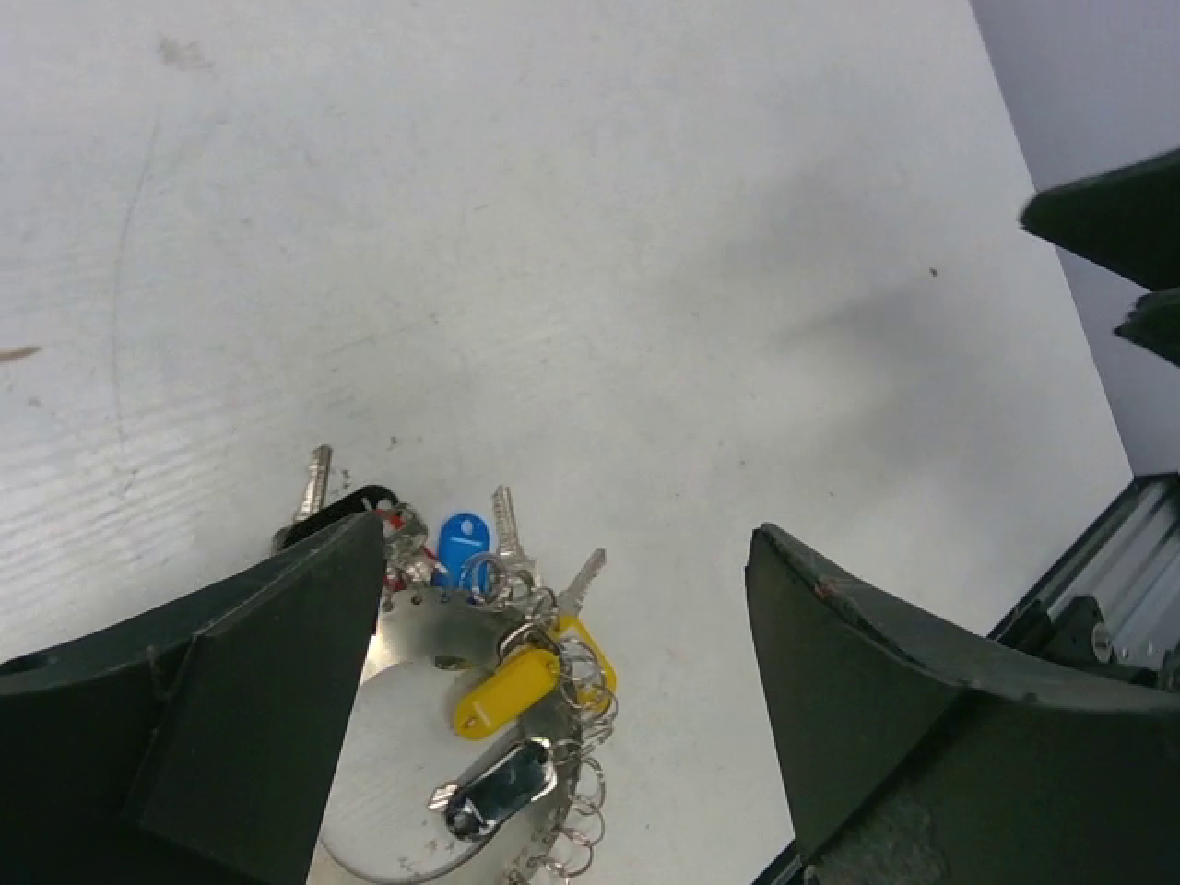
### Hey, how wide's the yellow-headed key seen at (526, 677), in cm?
2.0

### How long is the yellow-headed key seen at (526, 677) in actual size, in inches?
1.9

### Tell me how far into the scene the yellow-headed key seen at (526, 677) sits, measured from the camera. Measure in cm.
29.4

